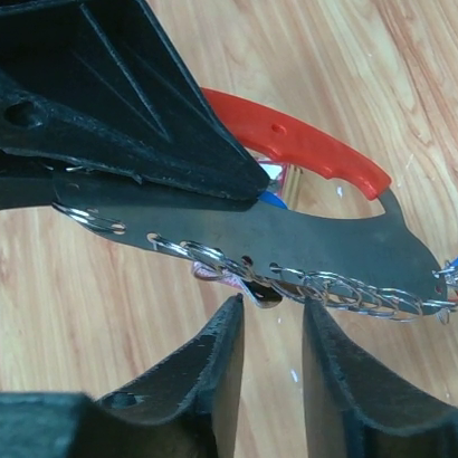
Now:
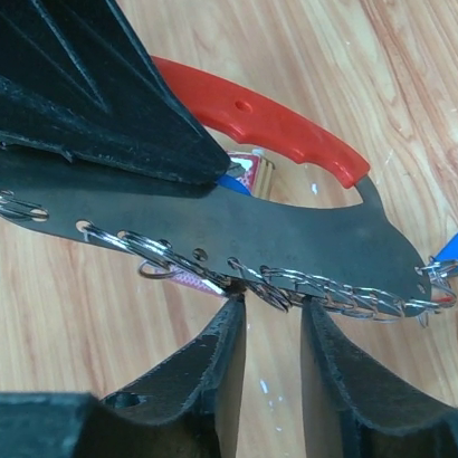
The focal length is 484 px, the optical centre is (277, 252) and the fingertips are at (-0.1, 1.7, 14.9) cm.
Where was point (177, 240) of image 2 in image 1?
[228, 248]
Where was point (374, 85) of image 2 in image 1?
[395, 94]
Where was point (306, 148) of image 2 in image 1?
[334, 165]
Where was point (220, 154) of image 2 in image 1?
[261, 174]
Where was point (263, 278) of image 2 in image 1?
[299, 280]
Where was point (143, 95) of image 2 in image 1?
[197, 125]
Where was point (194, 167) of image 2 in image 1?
[241, 185]
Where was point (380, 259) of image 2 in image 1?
[400, 264]
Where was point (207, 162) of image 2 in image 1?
[251, 181]
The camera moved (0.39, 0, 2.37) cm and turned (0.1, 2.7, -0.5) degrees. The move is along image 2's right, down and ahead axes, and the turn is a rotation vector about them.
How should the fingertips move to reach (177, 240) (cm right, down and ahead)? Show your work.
In image 1: (228, 248)
Lens distortion: small
Without the rotation = (228, 248) rotated by (-0.1, -2.7, 0.5) degrees = (205, 248)
Disparity in x = 205 - 177 = 28 px
Pixels from centre = 205 - 277 = -72 px
Depth = (focal length × move right - pixels from centre × move ahead) / disparity = (484 × 0.39 - (-72) × 2.37) / 28 = (188.76 - (-170.64)) / 28 = 359.4 / 28 = 12.8 cm
Right of the camera = (x - centre x) × depth / focal length = (177 - 277) × 12.8 / 484 = -2.6 cm
Down from the camera = (y - centre y) × depth / focal length = (240 - 252) × 12.8 / 484 = -0.3 cm
From the fingertips = (right, down, depth) - fingertips = (-2.6, -0.3, 12.8) - (-0.1, 1.7, 14.9) = (-2.5, -2.0, -2.1) cm
If I closed now, would that point be between the fingertips? no
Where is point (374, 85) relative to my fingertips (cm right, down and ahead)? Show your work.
In image 1: (395, 94)
Lens distortion: small, but the parallax is too slight for a reliable depth
Depth by eye ≈ 28.3 cm
Right of the camera = (x - centre x) × depth / focal length = (374 - 277) × 28.3 / 484 = 5.7 cm
Down from the camera = (y - centre y) × depth / focal length = (85 - 252) × 28.3 / 484 = -9.8 cm
From the fingertips = (right, down, depth) - fingertips = (5.7, -9.8, 28.3) - (-0.1, 1.7, 14.9) = (5.8, -11.5, 13.4) cm
If I closed now, would that point be between the fingertips? no
